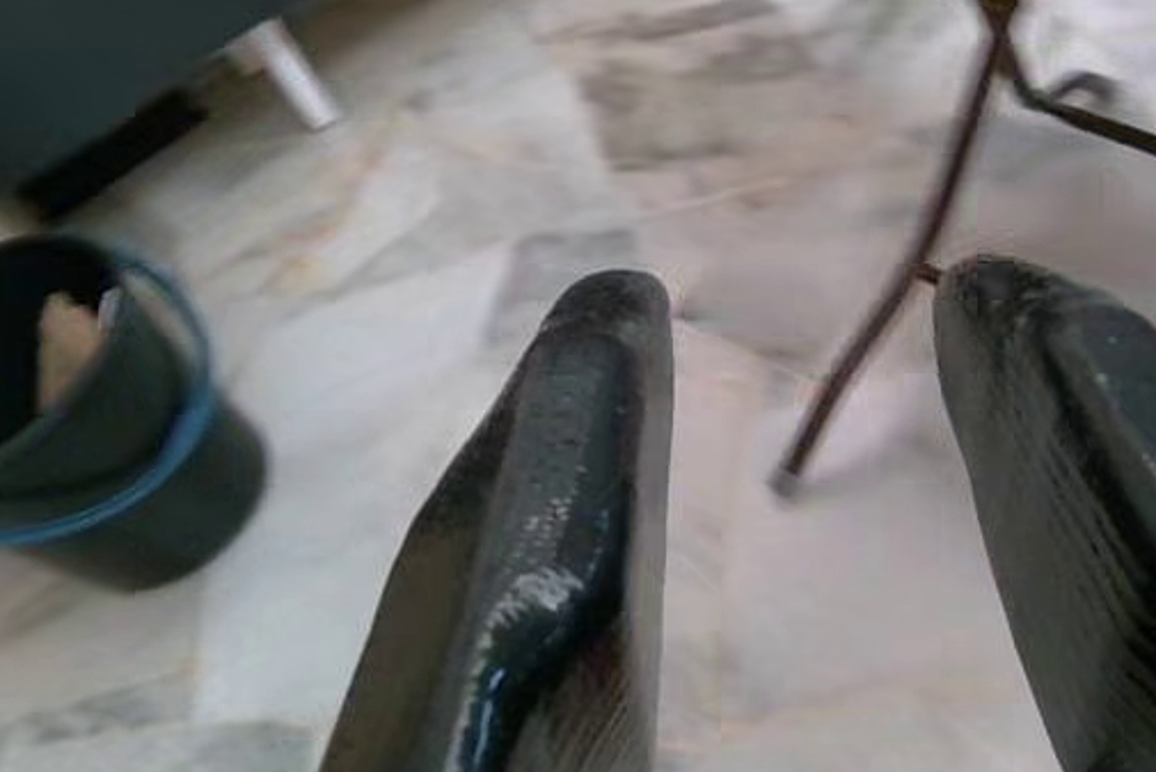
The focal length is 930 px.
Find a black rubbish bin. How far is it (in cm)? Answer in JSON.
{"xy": [122, 486], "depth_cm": 84.3}
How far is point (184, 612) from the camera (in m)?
0.939
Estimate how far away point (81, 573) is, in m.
0.893
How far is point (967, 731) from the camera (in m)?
0.744
